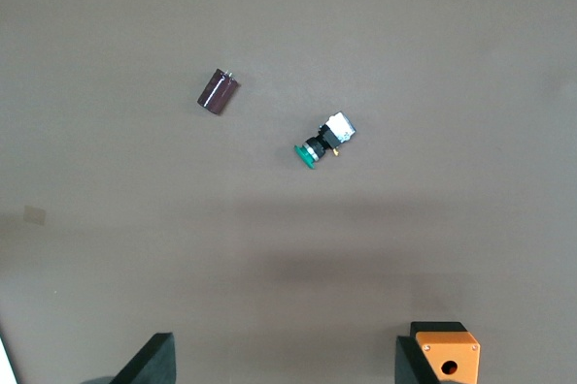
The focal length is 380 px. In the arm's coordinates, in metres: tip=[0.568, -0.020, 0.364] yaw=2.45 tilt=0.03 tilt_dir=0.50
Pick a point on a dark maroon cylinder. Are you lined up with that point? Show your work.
Dark maroon cylinder: pixel (223, 84)
Where the gripper would land: (305, 212)
Offset right in the image ≈ -0.100 m
Offset up in the image ≈ 0.171 m
Image right, in the arm's axes = (cos(yaw), sin(yaw)) = (cos(2.45), sin(2.45)) = (-0.770, 0.638)
Image up, in the arm's axes = (-sin(yaw), cos(yaw)) = (-0.638, -0.770)
Move = offset right * image right + offset up * image up = -0.100 * (-0.770, 0.638) + 0.171 * (-0.638, -0.770) = (-0.032, -0.195) m
Target = tip + move = (0.568, -0.020) + (-0.032, -0.195) = (0.536, -0.215) m
Length of the move = sqrt((-0.032)^2 + (-0.195)^2) = 0.198 m
Lined up (within 0.02 m)? 0.198 >= 0.02, so no
